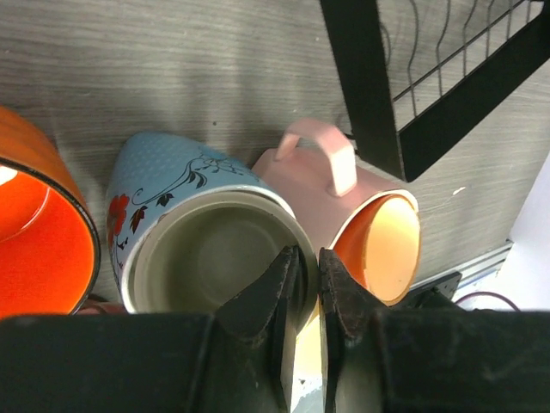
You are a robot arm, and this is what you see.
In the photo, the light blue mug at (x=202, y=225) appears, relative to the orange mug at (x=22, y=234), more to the right.
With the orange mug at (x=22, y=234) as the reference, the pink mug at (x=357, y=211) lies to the right in the picture.
